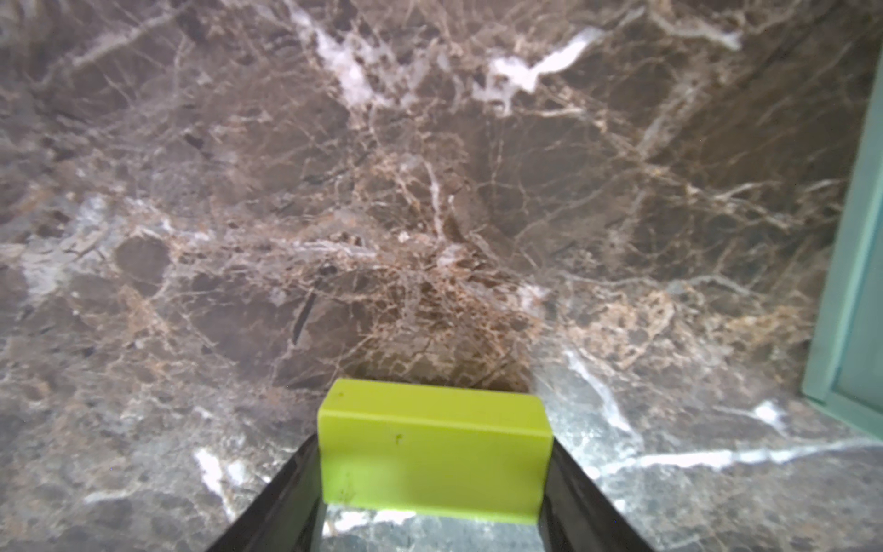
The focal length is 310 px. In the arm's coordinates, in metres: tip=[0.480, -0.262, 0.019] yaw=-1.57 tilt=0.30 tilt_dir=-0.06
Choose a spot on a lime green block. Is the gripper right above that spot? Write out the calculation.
Lime green block: at (431, 457)
Going straight down, the gripper lands at: (432, 451)
Gap right in the image ≈ 0.000 m
Gap up in the image ≈ 0.009 m
Image right, in the arm's axes = (cos(yaw), sin(yaw)) = (cos(-1.57), sin(-1.57)) = (0.001, -1.000)
Image up, in the arm's axes = (-sin(yaw), cos(yaw)) = (1.000, 0.001)
Move = gap right × image right + gap up × image up = 0.000 × (0.001, -1.000) + 0.009 × (1.000, 0.001) = (0.009, 0.000) m
Target = tip + move = (0.480, -0.262) + (0.009, 0.000) = (0.489, -0.262) m
Distance to move = √(0.009² + 0.000²) = 0.009 m
Lined up (within 0.02 m)? 0.009 < 0.02, so yes
